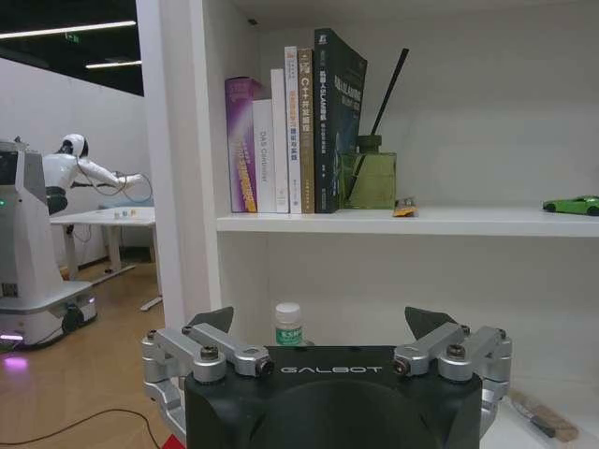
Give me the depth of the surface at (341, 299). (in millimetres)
Maybe 766 mm.
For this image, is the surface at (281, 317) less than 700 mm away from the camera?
Yes
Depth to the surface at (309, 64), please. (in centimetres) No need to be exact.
Its depth is about 52 cm.
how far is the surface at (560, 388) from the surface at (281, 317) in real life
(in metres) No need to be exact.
Roughly 0.55 m.
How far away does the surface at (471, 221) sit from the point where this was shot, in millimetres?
462 mm from the camera.
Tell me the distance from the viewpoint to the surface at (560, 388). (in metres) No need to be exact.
Depth: 0.68 m.
